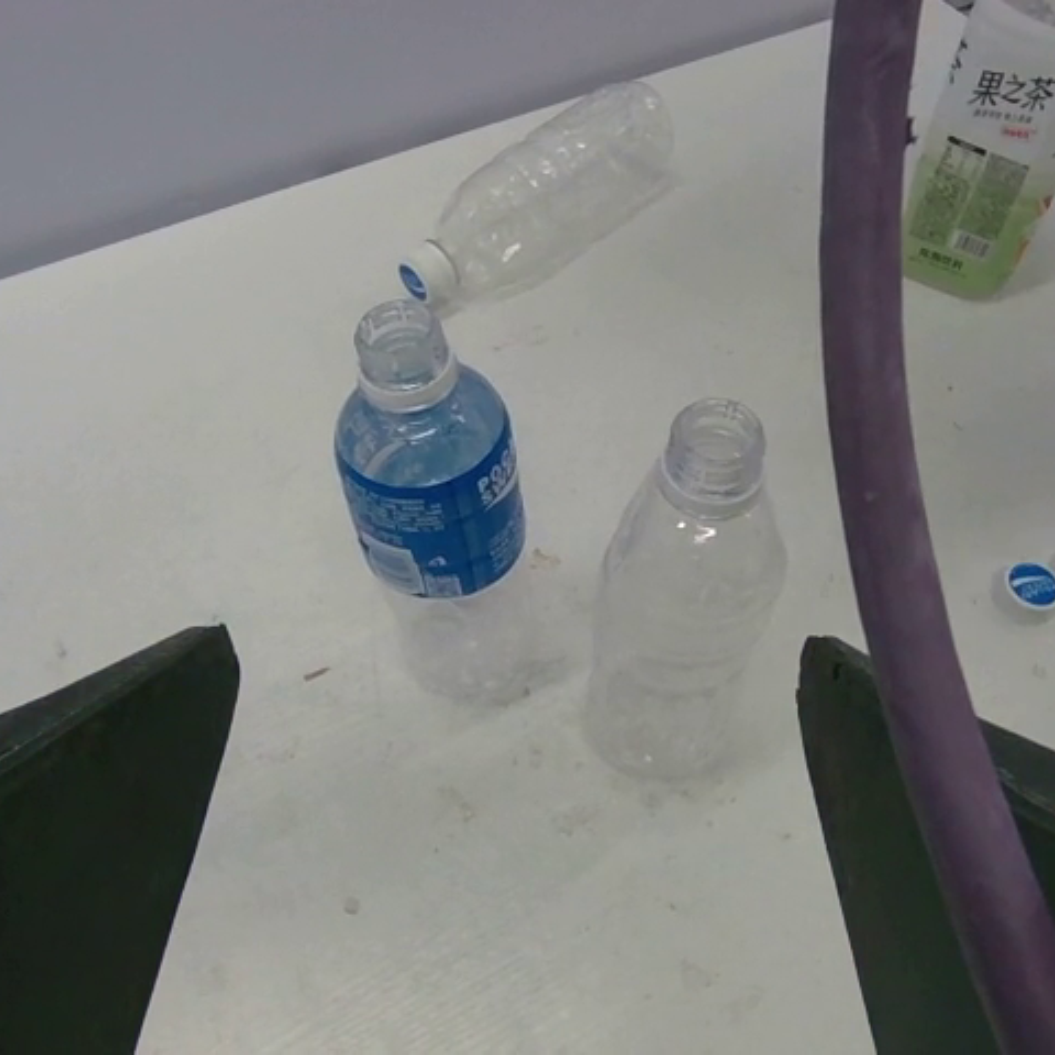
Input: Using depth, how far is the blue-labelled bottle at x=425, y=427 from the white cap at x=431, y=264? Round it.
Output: 28 centimeters
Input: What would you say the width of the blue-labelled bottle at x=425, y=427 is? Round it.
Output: 6 centimeters
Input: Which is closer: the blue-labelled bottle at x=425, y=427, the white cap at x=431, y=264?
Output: the blue-labelled bottle
